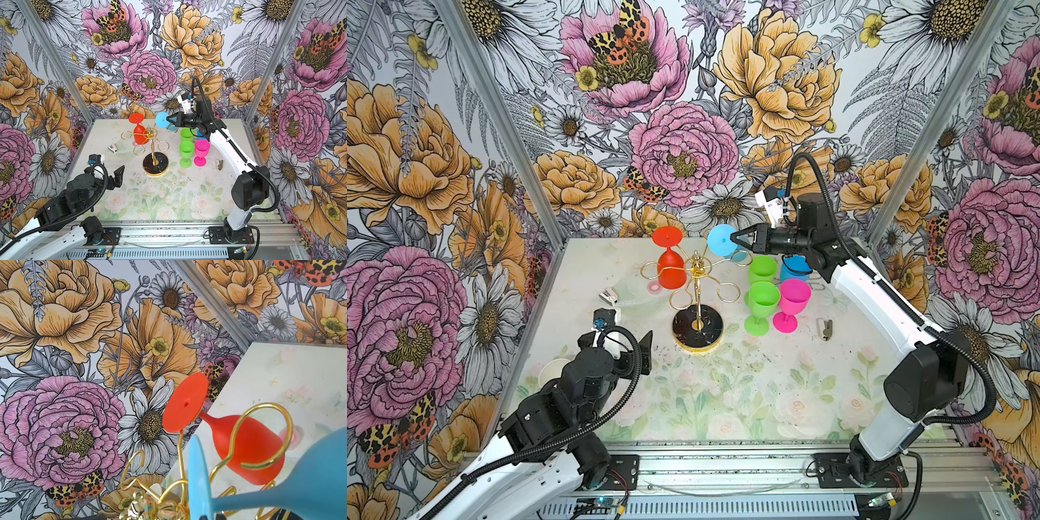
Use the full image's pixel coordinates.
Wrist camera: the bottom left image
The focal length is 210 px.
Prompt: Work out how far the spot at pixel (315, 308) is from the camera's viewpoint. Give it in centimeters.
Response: 44 cm

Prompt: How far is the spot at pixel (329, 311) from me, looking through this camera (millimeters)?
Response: 418 mm

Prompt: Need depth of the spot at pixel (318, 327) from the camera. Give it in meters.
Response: 0.48 m

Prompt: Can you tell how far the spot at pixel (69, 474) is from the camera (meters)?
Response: 0.70 m

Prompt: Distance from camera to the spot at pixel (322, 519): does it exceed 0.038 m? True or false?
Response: True

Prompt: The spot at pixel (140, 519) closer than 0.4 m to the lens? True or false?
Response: True

